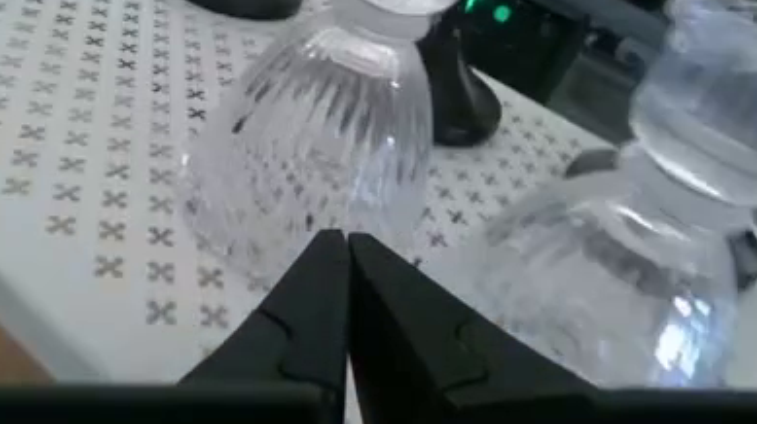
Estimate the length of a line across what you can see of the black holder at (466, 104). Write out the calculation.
Physical size ≈ 4.7 cm
Opposite edges: (449, 23), (472, 145)
Size in pixels = sqrt((472 - 449)^2 + (145 - 23)^2) = 124 px
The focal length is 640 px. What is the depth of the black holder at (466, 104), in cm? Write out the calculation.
Distance from the camera = focal length * physical size / size in pixels = 640 * 4.7 / 124 = 24.3 cm
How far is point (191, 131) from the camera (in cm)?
18.9
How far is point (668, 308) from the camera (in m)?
0.12
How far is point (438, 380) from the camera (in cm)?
6.0
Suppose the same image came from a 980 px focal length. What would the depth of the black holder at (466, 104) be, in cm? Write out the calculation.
Distance from the camera = focal length * physical size / size in pixels = 980 * 4.7 / 124 = 37.1 cm
